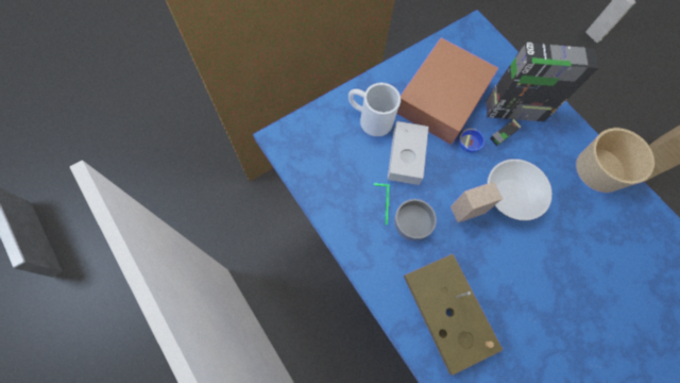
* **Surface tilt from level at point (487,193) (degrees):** 0
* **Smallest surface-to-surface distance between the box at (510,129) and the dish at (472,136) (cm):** 2.2
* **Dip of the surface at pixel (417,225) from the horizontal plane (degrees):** 0
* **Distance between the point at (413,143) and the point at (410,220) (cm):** 15.7
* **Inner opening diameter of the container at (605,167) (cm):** 10.9
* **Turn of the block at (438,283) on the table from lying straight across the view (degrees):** 67
